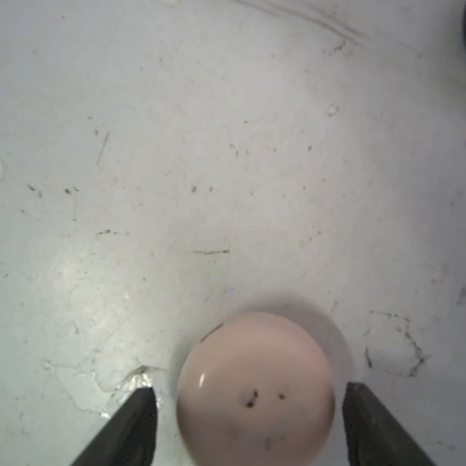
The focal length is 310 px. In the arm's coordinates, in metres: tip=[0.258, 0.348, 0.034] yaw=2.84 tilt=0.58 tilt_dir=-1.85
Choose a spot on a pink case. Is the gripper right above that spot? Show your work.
Pink case: at (255, 422)
Where the gripper would land: (248, 403)
Gap right in the image ≈ 0.002 m
Gap up in the image ≈ -0.003 m
Image right, in the arm's axes = (cos(yaw), sin(yaw)) = (cos(2.84), sin(2.84)) = (-0.955, 0.297)
Image up, in the arm's axes = (-sin(yaw), cos(yaw)) = (-0.297, -0.955)
Move = gap right × image right + gap up × image up = 0.002 × (-0.955, 0.297) + (-0.003) × (-0.297, -0.955) = (-0.001, 0.003) m
Goal = tip + move = (0.258, 0.348) + (-0.001, 0.003) = (0.257, 0.351) m
Distance to move = √((-0.001)² + 0.003²) = 0.003 m
Lined up (within 0.02 m)? 0.003 < 0.02, so yes
